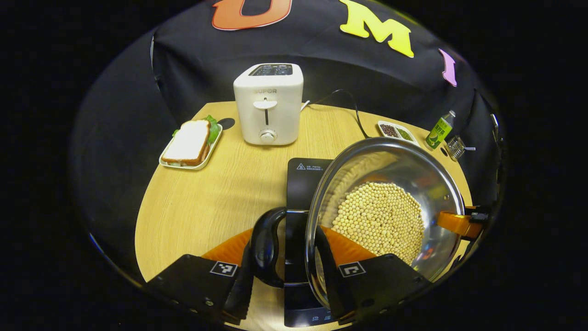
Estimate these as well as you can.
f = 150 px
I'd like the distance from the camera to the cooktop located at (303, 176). 215 mm.
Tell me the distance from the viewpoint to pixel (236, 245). 98 mm.
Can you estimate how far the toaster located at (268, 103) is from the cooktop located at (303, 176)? 142 mm.
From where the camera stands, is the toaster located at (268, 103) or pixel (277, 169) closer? The toaster located at (268, 103).
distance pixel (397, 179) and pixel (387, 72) 482 mm.
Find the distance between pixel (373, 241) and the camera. 157 mm.
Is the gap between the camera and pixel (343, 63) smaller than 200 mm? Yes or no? No.
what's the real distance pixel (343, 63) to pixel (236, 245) 576 mm.
